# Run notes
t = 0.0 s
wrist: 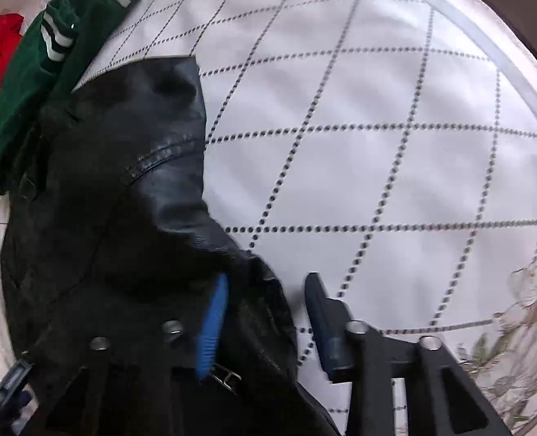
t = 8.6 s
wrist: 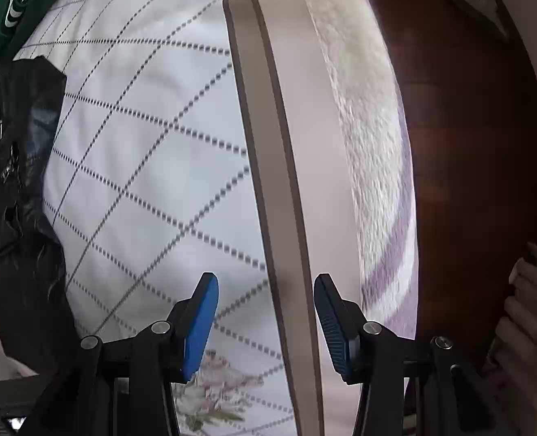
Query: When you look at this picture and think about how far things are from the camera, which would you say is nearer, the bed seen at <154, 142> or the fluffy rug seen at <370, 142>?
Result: fluffy rug
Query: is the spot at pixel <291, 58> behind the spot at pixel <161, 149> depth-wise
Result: no
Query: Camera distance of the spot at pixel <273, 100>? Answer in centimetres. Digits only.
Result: 14.5
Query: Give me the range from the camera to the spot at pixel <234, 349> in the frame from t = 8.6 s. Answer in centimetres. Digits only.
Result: 18.3
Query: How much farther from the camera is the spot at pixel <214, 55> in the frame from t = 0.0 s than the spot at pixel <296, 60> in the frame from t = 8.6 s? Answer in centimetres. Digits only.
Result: 4.7
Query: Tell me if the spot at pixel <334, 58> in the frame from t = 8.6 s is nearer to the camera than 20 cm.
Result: yes
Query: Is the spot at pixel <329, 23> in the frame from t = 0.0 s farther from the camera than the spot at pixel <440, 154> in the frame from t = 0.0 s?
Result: yes
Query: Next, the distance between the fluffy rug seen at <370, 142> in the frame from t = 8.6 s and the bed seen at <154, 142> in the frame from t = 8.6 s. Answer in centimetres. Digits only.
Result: 14.2
